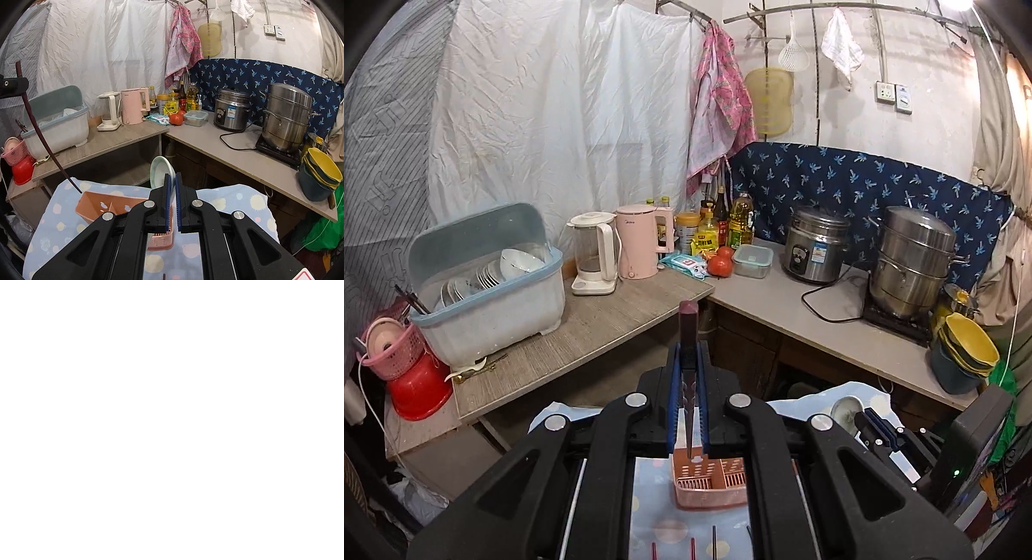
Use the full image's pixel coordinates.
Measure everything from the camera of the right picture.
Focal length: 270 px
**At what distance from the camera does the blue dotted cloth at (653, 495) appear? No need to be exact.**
13 in.

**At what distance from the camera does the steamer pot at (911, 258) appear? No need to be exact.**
22 in.

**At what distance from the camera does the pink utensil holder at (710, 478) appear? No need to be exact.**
13 in.

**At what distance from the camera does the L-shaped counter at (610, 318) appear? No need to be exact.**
27 in.

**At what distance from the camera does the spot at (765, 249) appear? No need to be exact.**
41 in.

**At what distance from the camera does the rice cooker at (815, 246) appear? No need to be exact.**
34 in.

